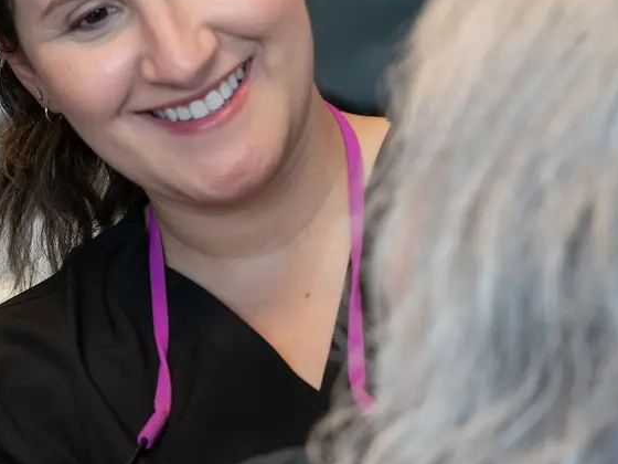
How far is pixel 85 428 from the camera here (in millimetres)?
1181

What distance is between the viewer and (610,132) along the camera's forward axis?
607 millimetres

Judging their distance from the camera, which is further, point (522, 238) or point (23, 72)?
point (23, 72)

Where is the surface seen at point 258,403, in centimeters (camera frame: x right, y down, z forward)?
(-3, 12, 119)

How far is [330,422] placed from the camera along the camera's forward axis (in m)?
0.74

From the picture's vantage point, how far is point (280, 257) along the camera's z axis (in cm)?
126

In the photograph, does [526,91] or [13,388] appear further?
[13,388]

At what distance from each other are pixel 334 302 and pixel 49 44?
272mm

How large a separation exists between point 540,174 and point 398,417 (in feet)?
0.35

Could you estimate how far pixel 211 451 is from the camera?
117cm

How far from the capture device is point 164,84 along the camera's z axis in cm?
115

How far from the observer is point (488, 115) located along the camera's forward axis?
63 centimetres

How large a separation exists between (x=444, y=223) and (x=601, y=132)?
0.07 metres

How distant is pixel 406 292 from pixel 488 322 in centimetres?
4

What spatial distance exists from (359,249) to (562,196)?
0.61m

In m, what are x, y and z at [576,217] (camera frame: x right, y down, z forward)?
(0.09, -0.01, 0.61)

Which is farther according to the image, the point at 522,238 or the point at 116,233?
the point at 116,233

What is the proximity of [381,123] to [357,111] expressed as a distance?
48 cm

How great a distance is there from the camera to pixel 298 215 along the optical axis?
126cm

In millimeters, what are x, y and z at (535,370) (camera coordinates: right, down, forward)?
(79, 49, 621)

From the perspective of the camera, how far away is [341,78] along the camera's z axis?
5.94 ft
